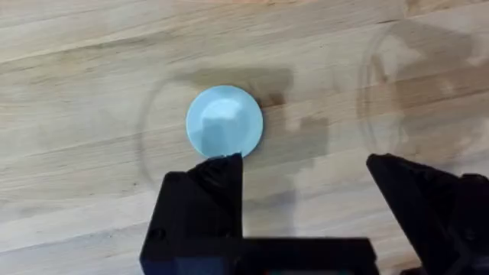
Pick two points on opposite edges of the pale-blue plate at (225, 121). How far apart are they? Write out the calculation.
Physical size ~ 11.6 cm
Opposite edges: (186, 121), (263, 121)
Size in pixels = 263 - 186 = 77 px
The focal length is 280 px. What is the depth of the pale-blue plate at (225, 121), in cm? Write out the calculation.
Depth = focal length * physical size / size in pixels = 280 * 11.6 / 77 = 42.2 cm
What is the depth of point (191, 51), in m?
0.410
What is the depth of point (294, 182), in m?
0.444
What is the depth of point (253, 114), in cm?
41.9
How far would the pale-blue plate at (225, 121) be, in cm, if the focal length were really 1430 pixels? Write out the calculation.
Depth = focal length * physical size / size in pixels = 1430 * 11.6 / 77 = 215.4 cm
